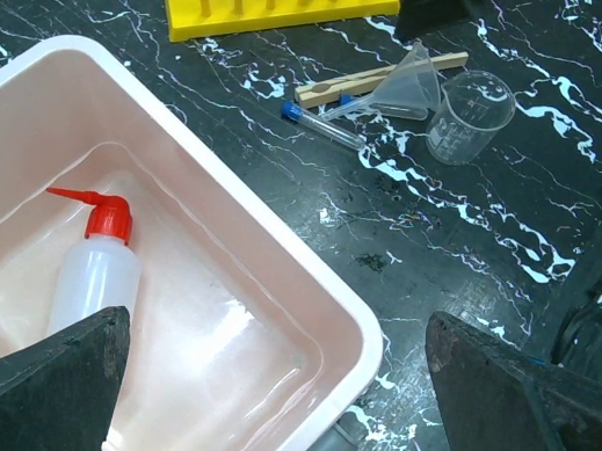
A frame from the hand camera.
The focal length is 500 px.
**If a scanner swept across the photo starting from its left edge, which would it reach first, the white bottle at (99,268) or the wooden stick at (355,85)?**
the white bottle

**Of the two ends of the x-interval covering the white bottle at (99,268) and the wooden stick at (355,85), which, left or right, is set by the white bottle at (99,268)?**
left

